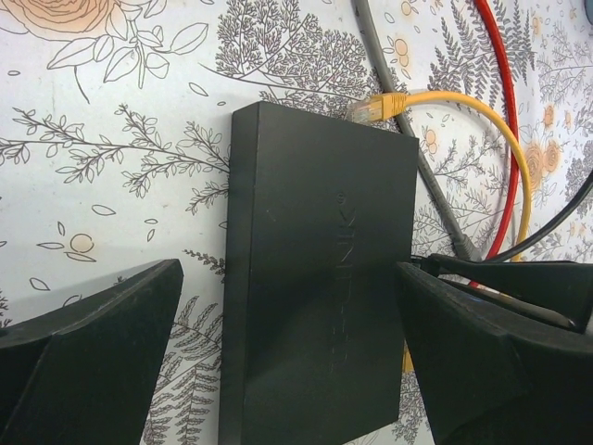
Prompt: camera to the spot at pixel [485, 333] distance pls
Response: Roughly 0.080 m.

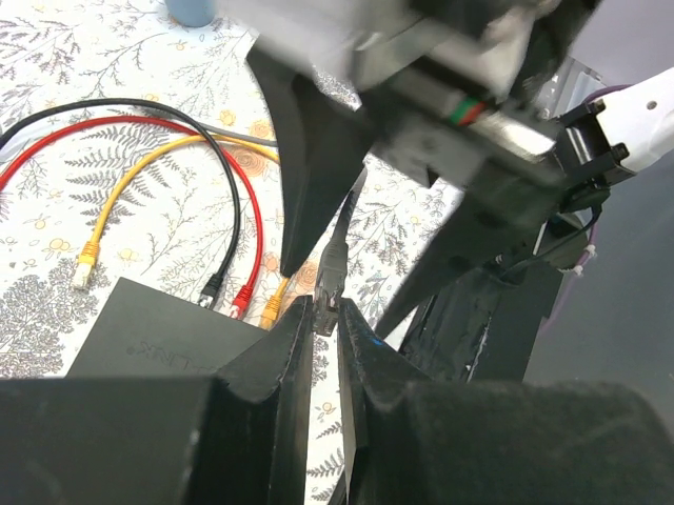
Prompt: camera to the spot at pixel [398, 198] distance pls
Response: Roughly 0.466 m.

